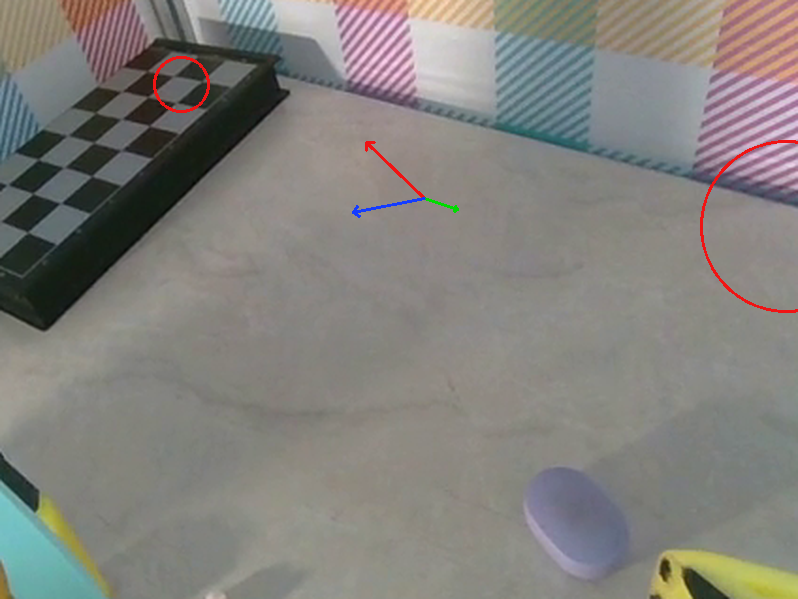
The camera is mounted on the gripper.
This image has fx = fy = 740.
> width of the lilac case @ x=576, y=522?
61 millimeters.
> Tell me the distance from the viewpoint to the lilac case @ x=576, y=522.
378 millimeters.
